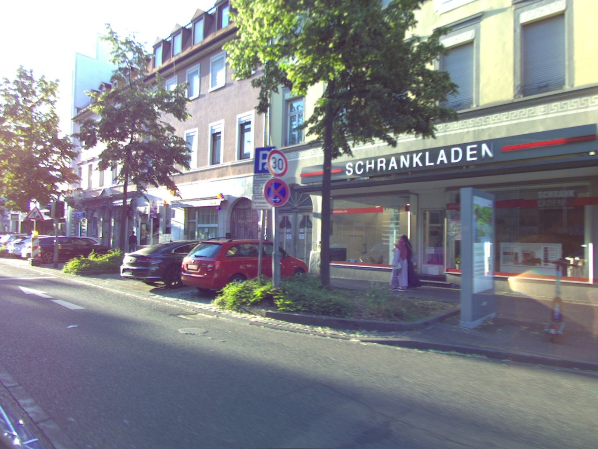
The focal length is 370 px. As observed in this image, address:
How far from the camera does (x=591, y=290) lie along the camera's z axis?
937 cm

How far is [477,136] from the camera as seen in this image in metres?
11.3

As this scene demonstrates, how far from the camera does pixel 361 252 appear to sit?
16791 mm

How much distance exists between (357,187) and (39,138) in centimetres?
2377

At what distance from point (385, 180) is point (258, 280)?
4.91 meters

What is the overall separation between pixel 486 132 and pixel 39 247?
2073cm

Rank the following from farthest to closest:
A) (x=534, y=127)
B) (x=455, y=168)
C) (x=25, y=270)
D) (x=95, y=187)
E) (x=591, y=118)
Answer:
(x=95, y=187) → (x=25, y=270) → (x=455, y=168) → (x=534, y=127) → (x=591, y=118)

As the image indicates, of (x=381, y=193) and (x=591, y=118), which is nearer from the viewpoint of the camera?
(x=591, y=118)

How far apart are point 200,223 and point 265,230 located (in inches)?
217

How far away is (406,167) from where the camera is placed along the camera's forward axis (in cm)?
1129

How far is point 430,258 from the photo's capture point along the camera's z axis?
41.9 ft

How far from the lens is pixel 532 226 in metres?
14.4

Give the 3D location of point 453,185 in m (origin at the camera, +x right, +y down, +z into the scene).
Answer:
(4.78, -1.18, 11.57)

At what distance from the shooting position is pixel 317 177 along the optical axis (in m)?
13.6

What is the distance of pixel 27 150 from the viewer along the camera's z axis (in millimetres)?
22963

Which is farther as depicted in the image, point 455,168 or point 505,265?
point 505,265

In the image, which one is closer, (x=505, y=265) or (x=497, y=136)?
(x=497, y=136)

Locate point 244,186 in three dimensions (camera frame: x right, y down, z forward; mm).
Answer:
(-2653, -1817, 18307)

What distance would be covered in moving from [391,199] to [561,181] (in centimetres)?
500

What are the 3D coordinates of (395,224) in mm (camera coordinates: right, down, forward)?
(3430, 5, 13213)

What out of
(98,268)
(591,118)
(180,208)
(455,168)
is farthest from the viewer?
(180,208)

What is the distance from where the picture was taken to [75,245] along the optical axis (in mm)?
20725

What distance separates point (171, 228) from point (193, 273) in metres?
14.1
